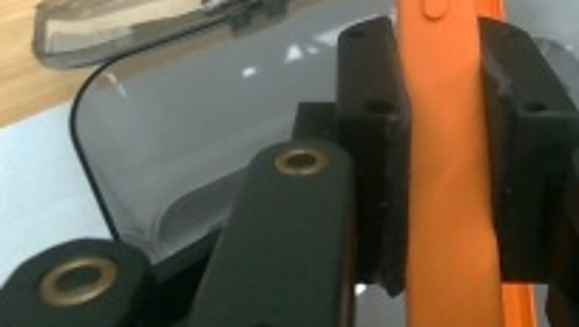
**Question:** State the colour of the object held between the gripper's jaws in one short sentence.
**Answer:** The held object is orange.

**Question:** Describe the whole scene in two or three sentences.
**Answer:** A dark gripper holds a long, smooth orange object between its two jaws. Behind it is a clear, see-through container or lid with a dark rim. A pale surface and a wood-coloured area are visible on the left.

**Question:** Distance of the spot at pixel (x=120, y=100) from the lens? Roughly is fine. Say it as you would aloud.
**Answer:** Twenty-nine centimetres.

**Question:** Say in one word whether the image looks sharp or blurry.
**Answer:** Blurry

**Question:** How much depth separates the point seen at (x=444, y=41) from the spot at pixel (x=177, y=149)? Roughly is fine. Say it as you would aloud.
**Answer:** Nineteen centimetres.

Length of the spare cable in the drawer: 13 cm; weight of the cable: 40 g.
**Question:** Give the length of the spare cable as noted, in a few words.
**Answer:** 13 cm

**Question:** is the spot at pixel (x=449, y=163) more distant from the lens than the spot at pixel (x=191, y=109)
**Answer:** Nope.

